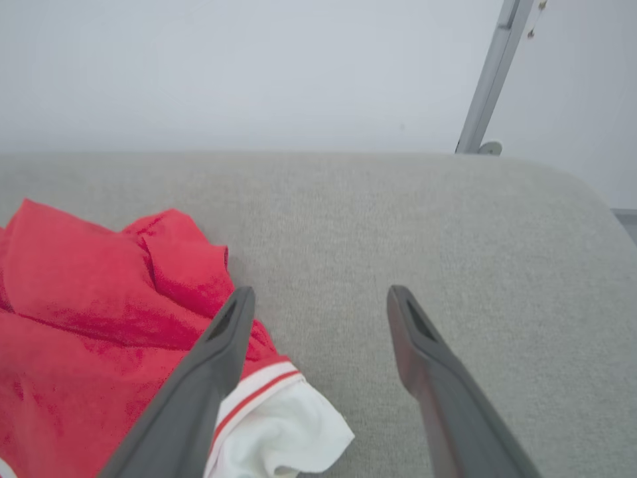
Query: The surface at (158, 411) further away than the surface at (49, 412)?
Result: no
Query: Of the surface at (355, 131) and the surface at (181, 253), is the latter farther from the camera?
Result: no
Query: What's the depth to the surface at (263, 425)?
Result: 193 mm
